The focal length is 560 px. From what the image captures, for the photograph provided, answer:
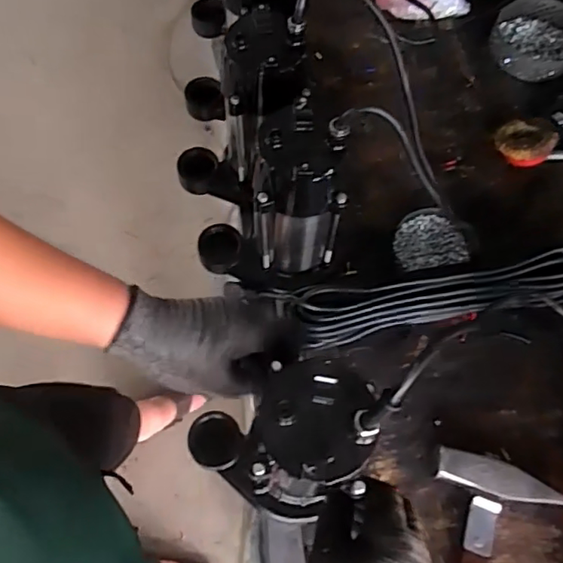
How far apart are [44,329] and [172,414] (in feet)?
3.07

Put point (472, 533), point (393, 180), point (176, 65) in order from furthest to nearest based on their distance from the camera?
point (176, 65)
point (393, 180)
point (472, 533)

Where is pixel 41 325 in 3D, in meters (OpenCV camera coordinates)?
(-0.180, 0.032, 0.409)

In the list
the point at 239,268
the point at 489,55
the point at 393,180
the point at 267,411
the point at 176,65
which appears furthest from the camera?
the point at 176,65

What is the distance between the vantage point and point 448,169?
77.3 cm

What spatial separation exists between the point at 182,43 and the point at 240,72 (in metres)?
1.59

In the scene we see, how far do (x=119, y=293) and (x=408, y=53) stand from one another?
63.7 centimetres

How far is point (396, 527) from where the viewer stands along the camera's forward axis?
0.41m

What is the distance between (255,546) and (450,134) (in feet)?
3.23

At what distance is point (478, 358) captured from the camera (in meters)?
0.68

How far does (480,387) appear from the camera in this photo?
2.177 ft

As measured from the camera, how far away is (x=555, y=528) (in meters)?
0.60

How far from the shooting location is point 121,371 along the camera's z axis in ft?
4.22

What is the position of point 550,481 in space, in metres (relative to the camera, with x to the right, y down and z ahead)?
(0.279, 0.207, 0.611)

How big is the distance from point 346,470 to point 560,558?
0.34m

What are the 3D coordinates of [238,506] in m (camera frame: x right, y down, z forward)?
(-0.103, 0.519, 1.327)

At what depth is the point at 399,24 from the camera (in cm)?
85.8

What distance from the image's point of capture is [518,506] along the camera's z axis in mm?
613

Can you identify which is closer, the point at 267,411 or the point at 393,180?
the point at 267,411

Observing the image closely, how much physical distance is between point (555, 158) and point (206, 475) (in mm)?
1013

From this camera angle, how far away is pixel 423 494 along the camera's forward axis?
23.95 inches

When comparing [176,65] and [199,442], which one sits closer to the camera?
[199,442]

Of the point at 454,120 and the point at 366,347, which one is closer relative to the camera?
the point at 366,347
